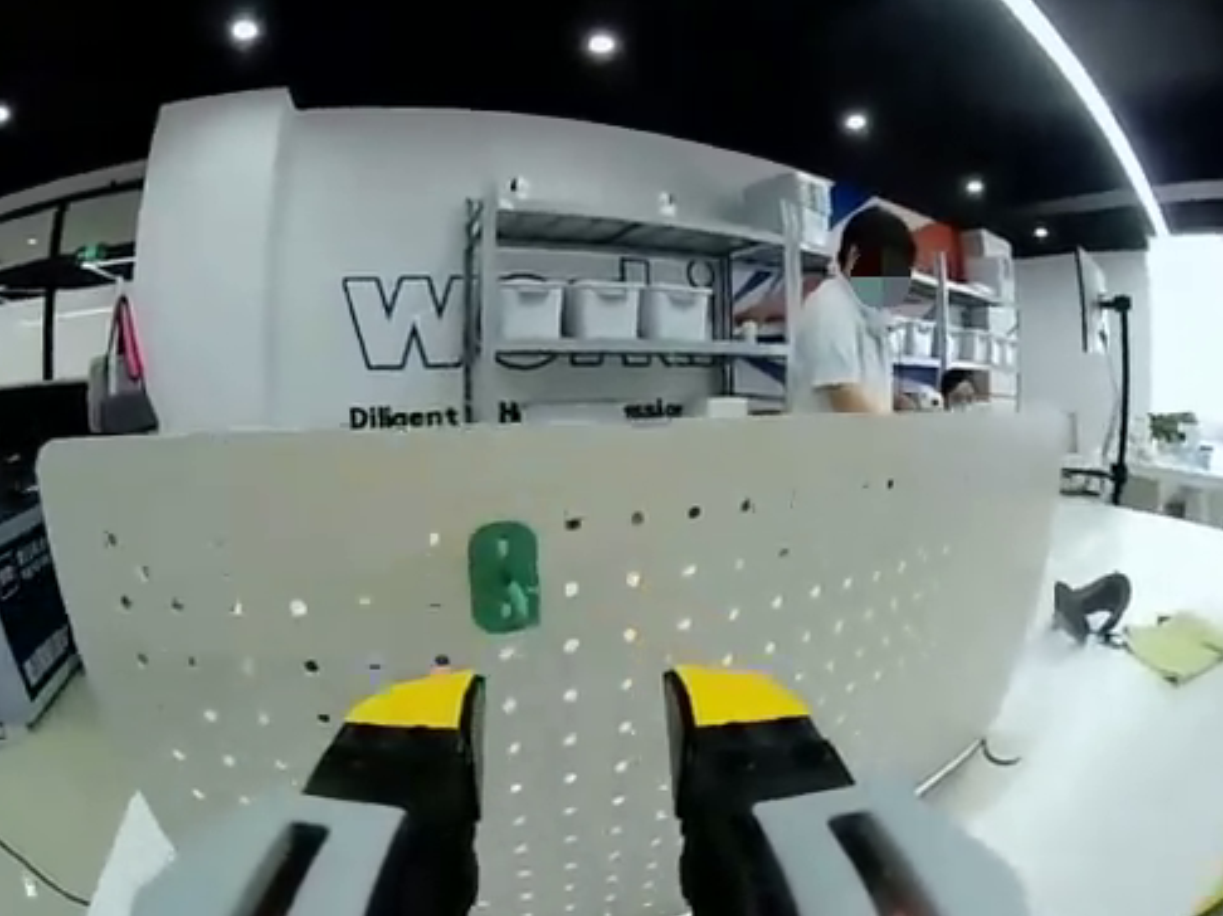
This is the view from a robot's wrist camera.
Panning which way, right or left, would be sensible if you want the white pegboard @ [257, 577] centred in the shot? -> left
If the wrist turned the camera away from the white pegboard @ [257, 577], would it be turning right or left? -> right
